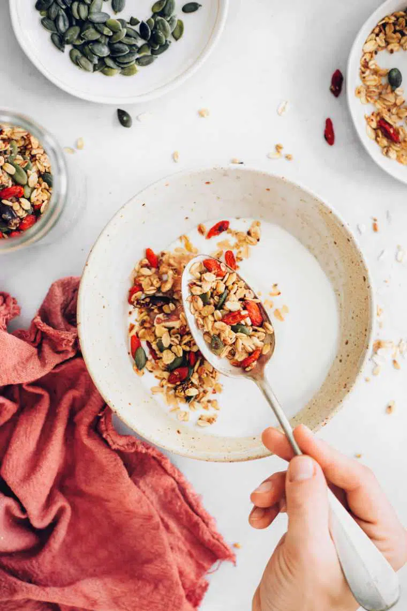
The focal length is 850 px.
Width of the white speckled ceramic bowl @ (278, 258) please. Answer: 6 inches.
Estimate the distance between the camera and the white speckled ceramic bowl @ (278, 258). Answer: 19 inches.
